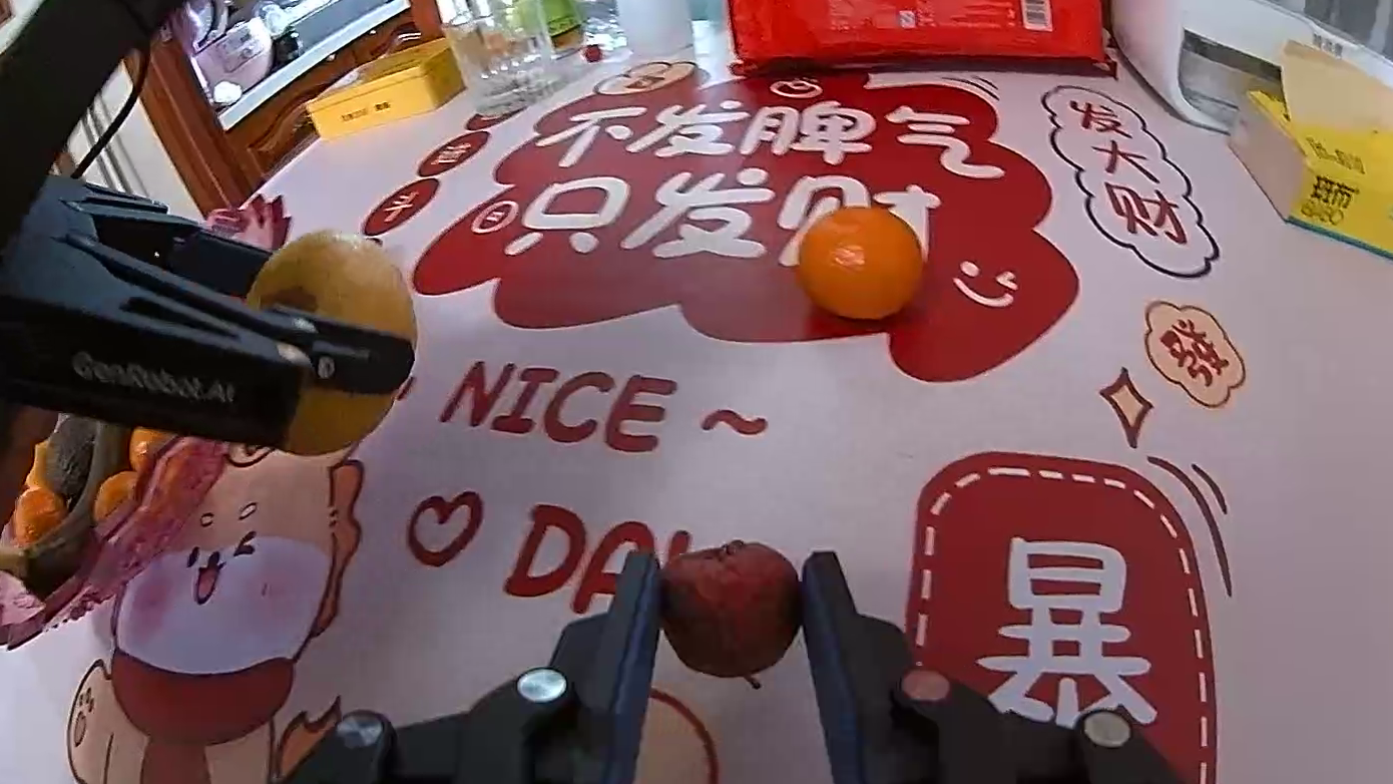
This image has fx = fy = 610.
Along the camera's depth axis, the small dark red fruit near (730, 604) relative to the tangerine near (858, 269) is closer.
The vertical direction in the picture that takes the tangerine to the small dark red fruit near (730, 604) is down.
